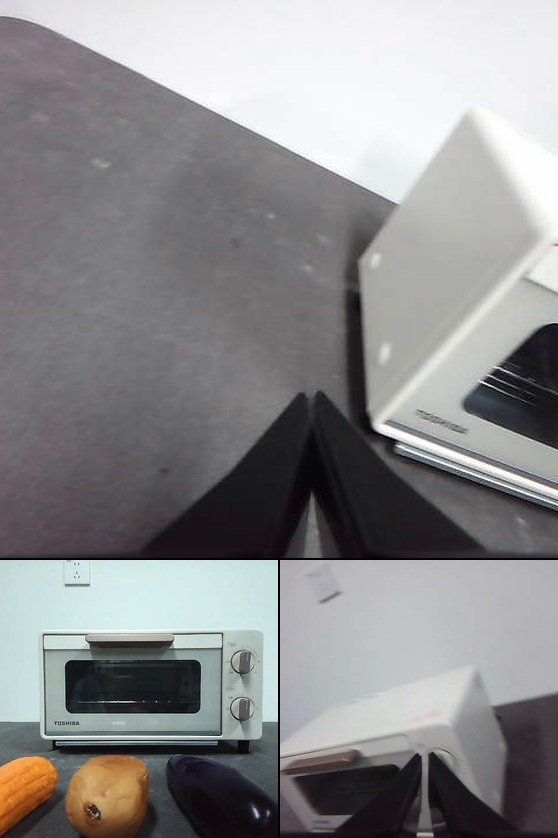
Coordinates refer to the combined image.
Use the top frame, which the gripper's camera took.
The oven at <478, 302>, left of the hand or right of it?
Right.
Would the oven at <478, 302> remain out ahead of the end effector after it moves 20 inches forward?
No.
